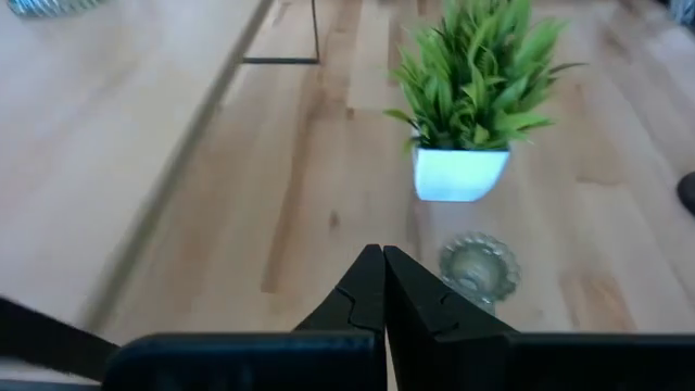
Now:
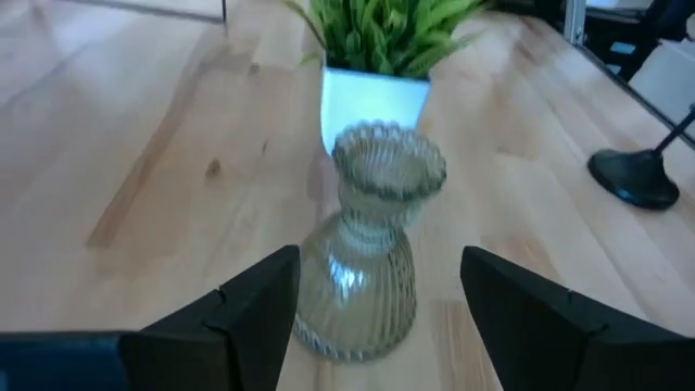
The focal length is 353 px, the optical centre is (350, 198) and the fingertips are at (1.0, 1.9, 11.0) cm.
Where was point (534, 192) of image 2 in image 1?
[614, 225]
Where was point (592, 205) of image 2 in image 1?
[676, 236]
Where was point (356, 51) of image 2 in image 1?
[444, 133]
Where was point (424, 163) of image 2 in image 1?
[504, 265]
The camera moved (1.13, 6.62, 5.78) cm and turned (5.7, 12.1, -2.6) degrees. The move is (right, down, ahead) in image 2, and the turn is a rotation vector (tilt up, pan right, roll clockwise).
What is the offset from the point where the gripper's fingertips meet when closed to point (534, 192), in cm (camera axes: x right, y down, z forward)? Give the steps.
In image 1: (614, 225)
Lens distortion: small
Without the rotation = (614, 225) rotated by (-5.7, -12.1, 2.6) degrees = (513, 265)
Parallax in y = 265 - 192 = 73 px
Pixels from centre = 265 - 198 = 67 px
Depth = (focal length × move down - pixels from centre × move ahead) / parallax = (353 × 6.62 - 67 × 5.78) / 73 = (2336.86 - 387.26) / 73 = 1949.6 / 73 = 26.7 cm
Right of the camera ≈ 14.1 cm
Down from the camera ≈ -0.5 cm
From the fingertips = (right, down, depth) - fingertips = (14.1, -0.5, 26.7) - (1.0, 1.9, 11.0) = (13.1, -2.4, 15.7) cm
Is that point where the fingertips would close? no
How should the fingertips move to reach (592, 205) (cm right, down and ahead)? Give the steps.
In image 1: (676, 236)
Lens distortion: small
Without the rotation = (676, 236) rotated by (-5.7, -12.1, 2.6) degrees = (560, 275)
Parallax in y = 275 - 205 = 70 px
Pixels from centre = 275 - 198 = 77 px
Depth = (focal length × move down - pixels from centre × move ahead) / parallax = (353 × 6.62 - 77 × 5.78) / 70 = (2336.86 - 445.06) / 70 = 1891.8 / 70 = 27.0 cm
Right of the camera ≈ 18.7 cm
Down from the camera ≈ 0.5 cm
From the fingertips = (right, down, depth) - fingertips = (18.7, 0.5, 27.0) - (1.0, 1.9, 11.0) = (17.7, -1.4, 16.0) cm
Is that point where the fingertips would close? no
